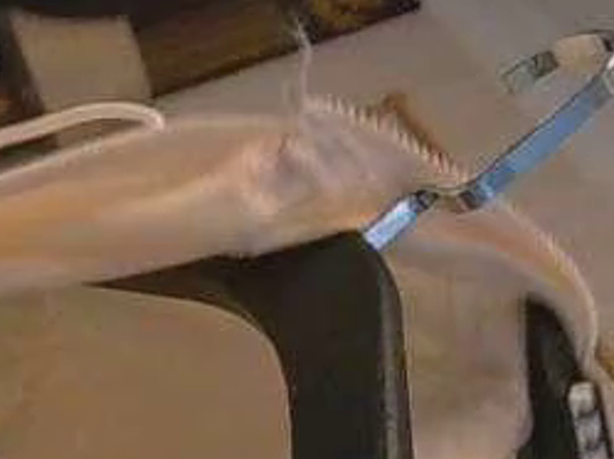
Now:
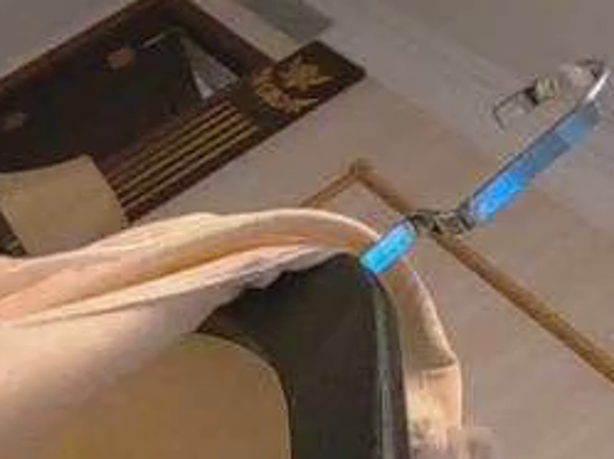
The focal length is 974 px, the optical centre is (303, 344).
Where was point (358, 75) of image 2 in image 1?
[413, 5]
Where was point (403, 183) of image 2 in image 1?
[437, 126]
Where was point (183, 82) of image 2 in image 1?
out of view
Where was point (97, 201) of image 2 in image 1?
[126, 68]
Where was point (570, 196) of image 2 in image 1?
[600, 174]
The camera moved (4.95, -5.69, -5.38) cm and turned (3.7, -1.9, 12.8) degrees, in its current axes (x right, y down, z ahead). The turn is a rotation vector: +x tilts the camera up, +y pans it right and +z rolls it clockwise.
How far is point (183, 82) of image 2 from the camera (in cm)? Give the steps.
Same point in image 1: out of view, so can't triangulate
Depth by eye ~ 395.9 cm
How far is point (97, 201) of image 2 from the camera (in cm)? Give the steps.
Same point in image 1: (126, 68)
Lens distortion: small
With the camera's turn undone = (126, 68) rotated by (-3.7, 1.9, -12.8) degrees = (113, 177)
Shift in y = 177 - 201 = -24 px
Pixels from centre = 177 - 344 = -167 px
Depth = (focal length * move down - pixels from centre * move ahead) / shift = (974 * (-5.69) - (-167) * (-5.38)) / (-24) = (-5542.06 - 898.46) / (-24) = -6440.52 / (-24) = 268.4 cm
